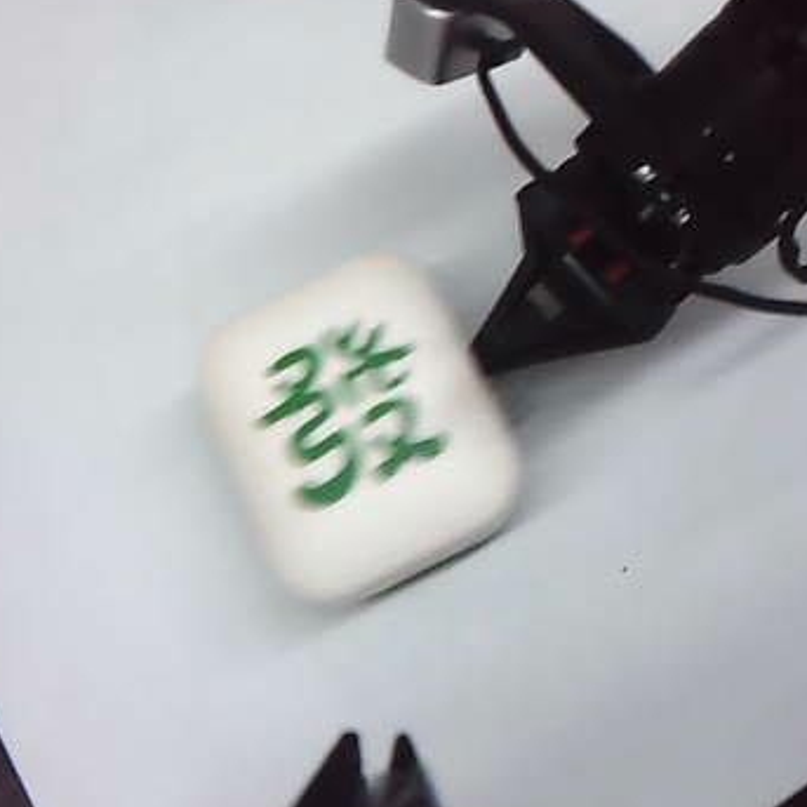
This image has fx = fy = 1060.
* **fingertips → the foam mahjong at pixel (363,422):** 0.24 m
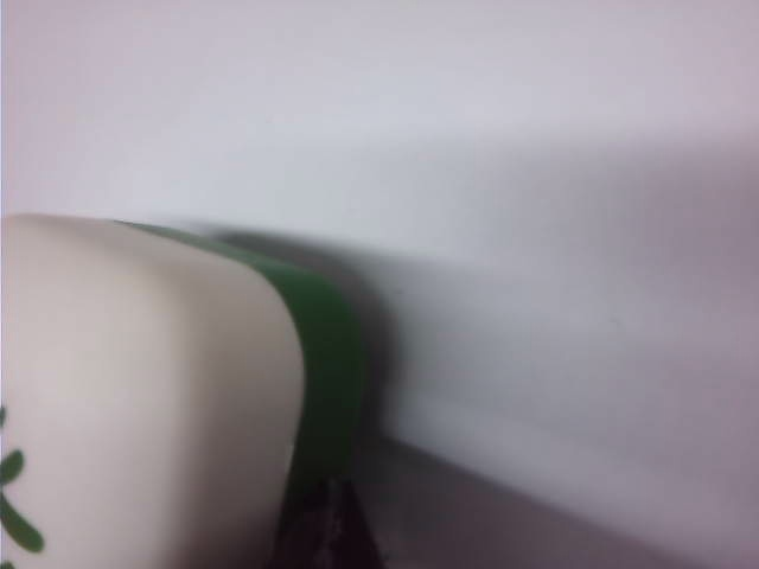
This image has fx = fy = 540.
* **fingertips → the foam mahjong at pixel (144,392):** 0.04 m
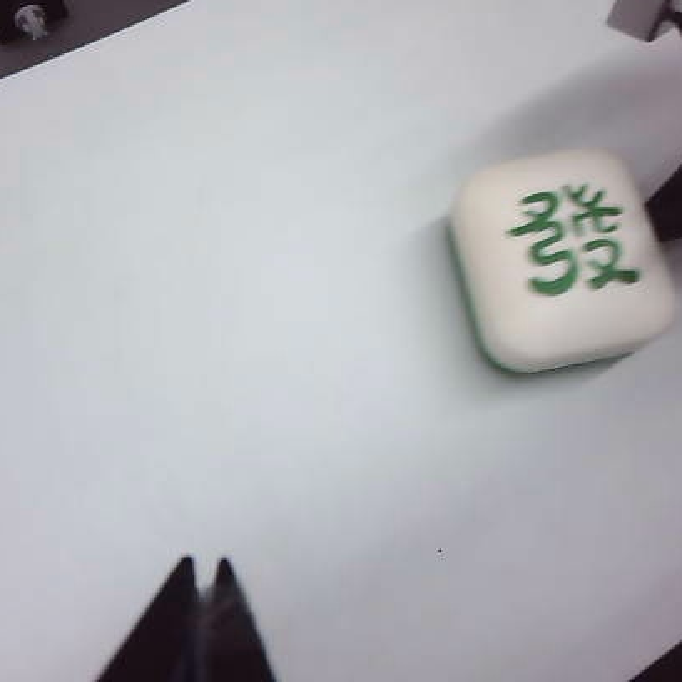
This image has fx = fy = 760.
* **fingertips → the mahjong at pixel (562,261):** 0.30 m
